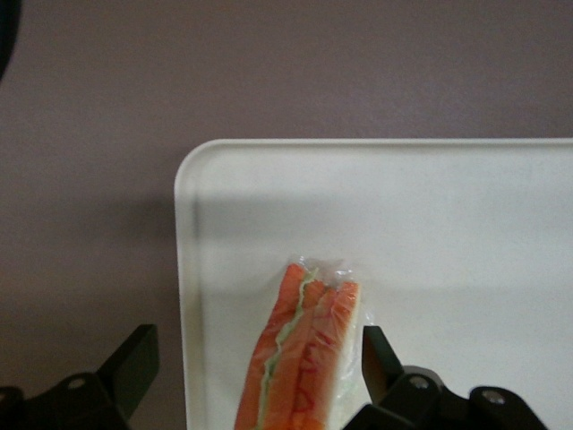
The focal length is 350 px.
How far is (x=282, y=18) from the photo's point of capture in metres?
0.222

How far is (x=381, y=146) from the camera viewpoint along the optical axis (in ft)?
0.747

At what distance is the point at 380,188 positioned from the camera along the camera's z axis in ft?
0.761

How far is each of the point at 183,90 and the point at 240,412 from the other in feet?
0.648

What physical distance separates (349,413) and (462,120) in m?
0.220

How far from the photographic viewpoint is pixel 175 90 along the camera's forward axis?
23.3cm

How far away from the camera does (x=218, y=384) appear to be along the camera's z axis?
0.851 feet

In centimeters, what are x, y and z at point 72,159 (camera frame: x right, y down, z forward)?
(-15.4, -4.3, 24.5)

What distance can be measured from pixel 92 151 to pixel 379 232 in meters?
0.208

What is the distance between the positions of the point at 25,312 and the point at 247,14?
0.892ft

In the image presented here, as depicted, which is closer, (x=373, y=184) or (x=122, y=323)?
(x=373, y=184)

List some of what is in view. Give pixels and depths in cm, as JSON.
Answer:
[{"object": "sandwich", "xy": [305, 357], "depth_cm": 17.4}, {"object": "cream tray", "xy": [448, 224], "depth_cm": 23.3}]

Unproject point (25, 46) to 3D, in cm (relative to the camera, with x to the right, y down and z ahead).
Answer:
(-17.9, -11.8, 23.5)

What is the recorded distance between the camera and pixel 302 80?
0.745 ft

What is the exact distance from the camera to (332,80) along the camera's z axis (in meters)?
0.226

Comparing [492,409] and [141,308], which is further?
[141,308]

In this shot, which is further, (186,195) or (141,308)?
(141,308)

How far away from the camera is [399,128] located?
0.228 metres
